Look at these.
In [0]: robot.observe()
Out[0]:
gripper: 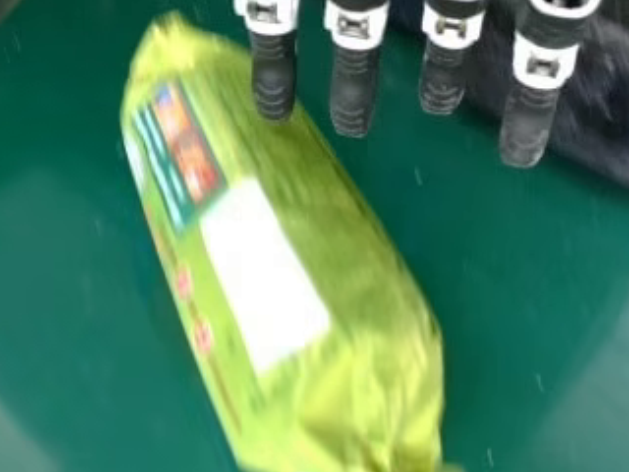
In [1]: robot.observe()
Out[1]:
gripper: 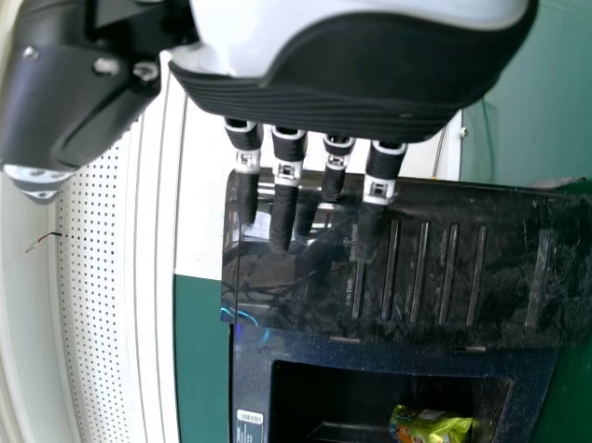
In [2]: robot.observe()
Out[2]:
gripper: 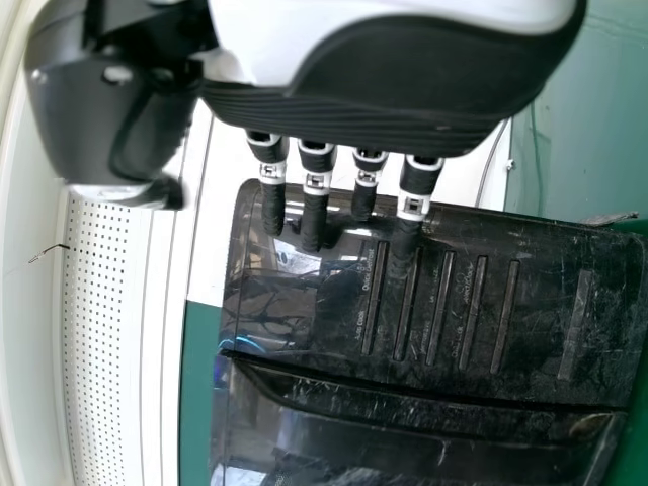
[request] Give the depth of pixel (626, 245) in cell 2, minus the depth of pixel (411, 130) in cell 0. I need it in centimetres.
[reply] -11.9cm.
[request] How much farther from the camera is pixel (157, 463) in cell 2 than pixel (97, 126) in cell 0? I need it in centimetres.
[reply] 21.6cm.
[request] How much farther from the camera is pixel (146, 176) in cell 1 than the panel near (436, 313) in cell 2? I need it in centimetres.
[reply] 34.7cm.
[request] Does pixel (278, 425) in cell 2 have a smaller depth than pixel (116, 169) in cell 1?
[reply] Yes.
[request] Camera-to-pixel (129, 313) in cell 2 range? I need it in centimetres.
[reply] 49.8cm.
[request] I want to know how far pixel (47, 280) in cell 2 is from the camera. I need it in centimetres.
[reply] 47.9cm.
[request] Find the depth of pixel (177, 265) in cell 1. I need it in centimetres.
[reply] 51.2cm.
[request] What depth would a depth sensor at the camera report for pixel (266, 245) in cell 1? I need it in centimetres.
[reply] 17.6cm.
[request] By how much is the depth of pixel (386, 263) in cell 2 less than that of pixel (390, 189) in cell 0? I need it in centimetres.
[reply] 8.4cm.
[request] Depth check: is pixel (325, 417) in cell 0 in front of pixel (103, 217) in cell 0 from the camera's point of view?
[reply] Yes.
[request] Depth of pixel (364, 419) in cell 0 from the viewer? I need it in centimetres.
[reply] 15.1cm.
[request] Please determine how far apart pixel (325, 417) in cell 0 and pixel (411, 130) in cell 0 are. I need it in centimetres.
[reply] 14.1cm.
